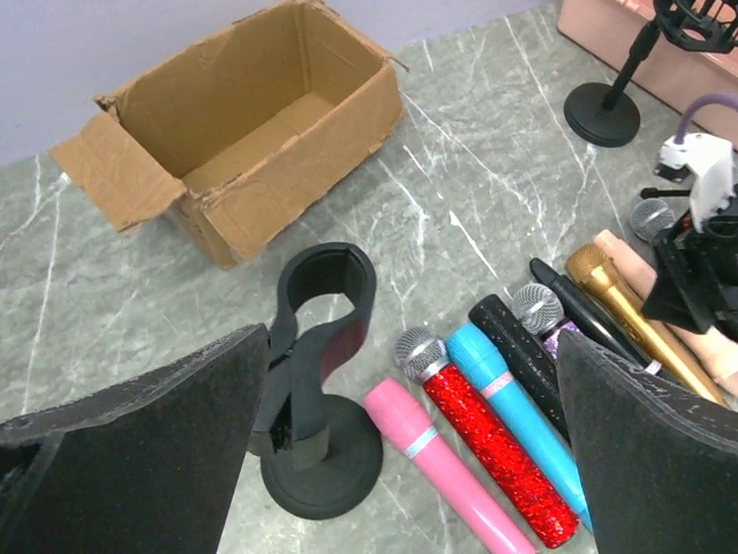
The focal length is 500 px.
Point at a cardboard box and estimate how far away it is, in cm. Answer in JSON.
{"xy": [227, 137], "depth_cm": 58.0}
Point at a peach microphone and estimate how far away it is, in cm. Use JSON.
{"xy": [730, 366], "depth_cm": 52.3}
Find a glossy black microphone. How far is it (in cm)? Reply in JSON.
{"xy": [587, 314], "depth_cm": 53.4}
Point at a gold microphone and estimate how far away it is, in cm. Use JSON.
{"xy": [590, 268], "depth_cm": 54.6}
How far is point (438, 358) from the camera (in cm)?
47.7
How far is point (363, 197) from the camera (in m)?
0.59
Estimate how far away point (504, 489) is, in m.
0.45
